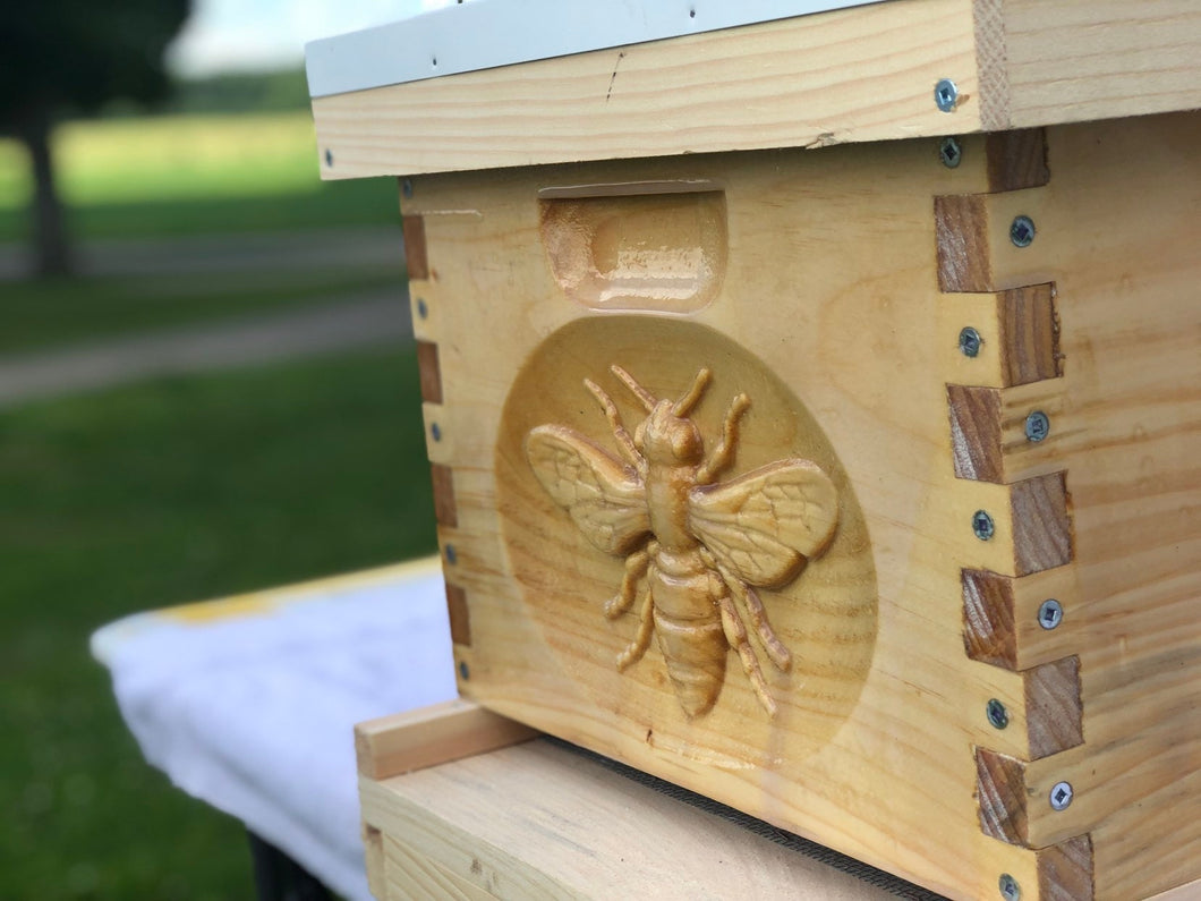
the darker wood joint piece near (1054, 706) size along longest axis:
31 mm
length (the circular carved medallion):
184 mm
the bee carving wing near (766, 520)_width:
42 mm
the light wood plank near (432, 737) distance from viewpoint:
1031 mm
